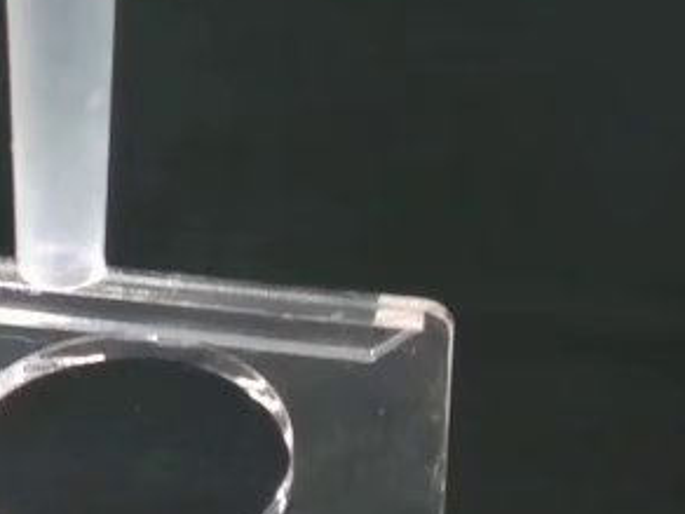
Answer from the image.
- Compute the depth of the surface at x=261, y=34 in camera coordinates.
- 0.666 m
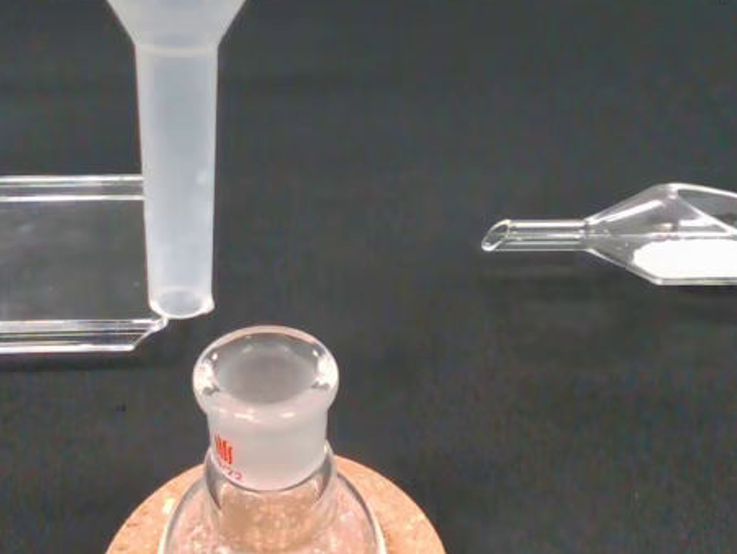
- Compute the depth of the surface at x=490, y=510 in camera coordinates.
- 0.277 m
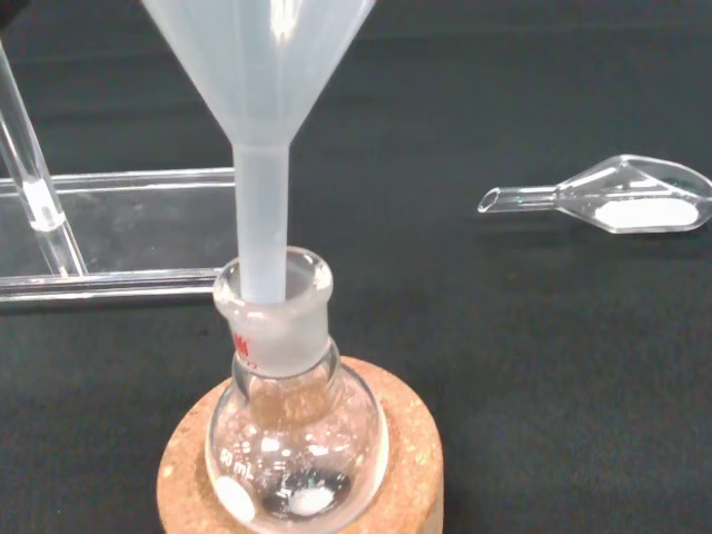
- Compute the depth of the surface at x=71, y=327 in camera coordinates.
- 0.284 m
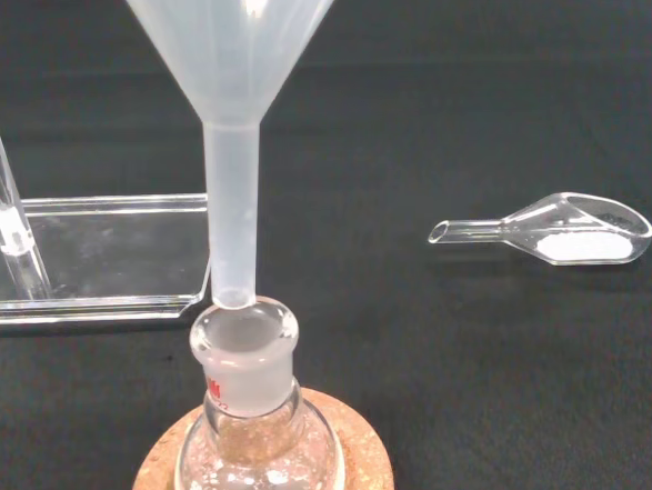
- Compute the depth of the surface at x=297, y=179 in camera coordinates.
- 0.414 m
